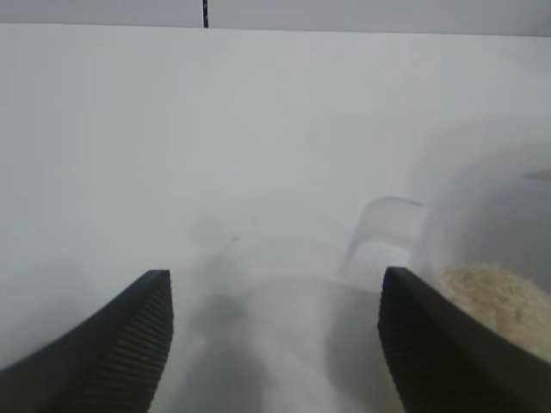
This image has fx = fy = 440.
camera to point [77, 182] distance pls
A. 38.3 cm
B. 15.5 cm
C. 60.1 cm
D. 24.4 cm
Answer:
D.
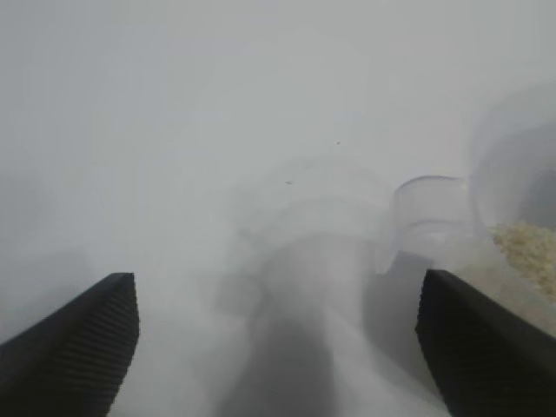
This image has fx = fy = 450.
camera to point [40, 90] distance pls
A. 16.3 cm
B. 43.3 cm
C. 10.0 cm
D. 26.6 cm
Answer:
D.
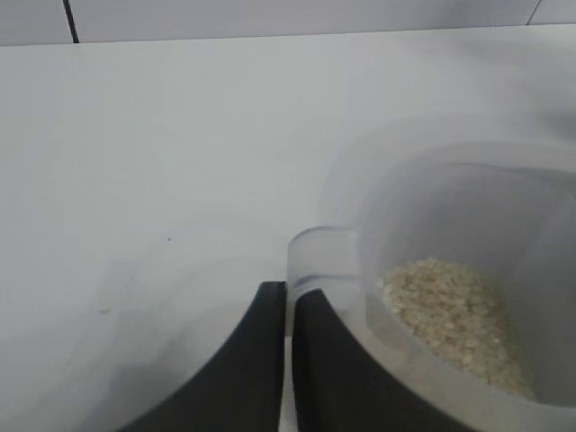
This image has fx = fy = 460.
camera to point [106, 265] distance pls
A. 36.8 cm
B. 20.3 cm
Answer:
B.
